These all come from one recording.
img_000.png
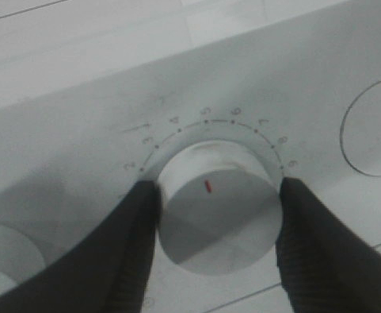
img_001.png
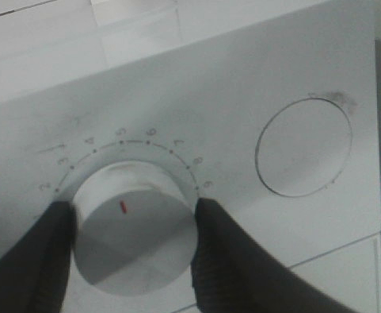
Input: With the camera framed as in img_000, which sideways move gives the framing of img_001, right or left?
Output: right
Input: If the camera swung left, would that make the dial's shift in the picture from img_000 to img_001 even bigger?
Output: no
